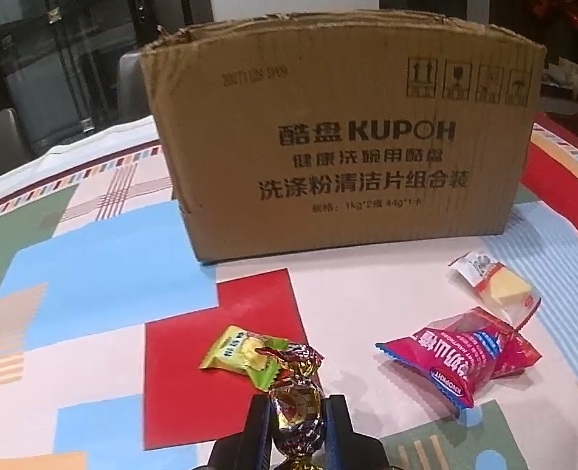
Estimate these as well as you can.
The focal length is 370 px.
**I need the actual distance from the surface at (x=62, y=134) to the surface at (x=79, y=297), not the on-screen one.**
144.8cm

**Tell me how far it is between the surface at (x=312, y=320) and the surface at (x=529, y=203).**
23.7cm

**What is the distance between the camera and the surface at (x=312, y=320)?**
21.1cm

